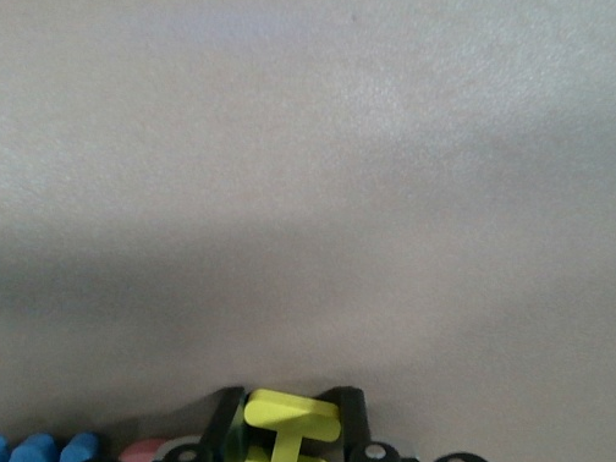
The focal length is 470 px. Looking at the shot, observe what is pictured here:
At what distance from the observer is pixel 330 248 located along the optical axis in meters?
0.15

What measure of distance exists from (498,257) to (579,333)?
40mm

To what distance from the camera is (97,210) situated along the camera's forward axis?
150mm

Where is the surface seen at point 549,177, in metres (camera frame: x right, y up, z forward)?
(0.078, 0.017, 0.150)

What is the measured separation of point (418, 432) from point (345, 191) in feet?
0.28

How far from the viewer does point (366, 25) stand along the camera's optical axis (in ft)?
0.47

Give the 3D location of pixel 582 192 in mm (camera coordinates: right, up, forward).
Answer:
(89, 13, 151)

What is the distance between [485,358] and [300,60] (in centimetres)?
11.4

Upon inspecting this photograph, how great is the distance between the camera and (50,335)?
15.4cm

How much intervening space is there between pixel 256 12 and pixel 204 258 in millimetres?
77

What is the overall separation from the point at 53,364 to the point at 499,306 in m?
0.15

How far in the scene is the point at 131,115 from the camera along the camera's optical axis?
0.480 feet

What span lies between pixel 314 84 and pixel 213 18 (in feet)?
0.12

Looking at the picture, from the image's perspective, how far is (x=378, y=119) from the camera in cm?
14.7

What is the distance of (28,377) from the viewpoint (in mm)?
155

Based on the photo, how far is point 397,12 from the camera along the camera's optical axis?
144 millimetres

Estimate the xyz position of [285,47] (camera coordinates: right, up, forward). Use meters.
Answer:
(-0.007, 0.056, 0.145)

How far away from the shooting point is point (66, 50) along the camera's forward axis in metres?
0.14
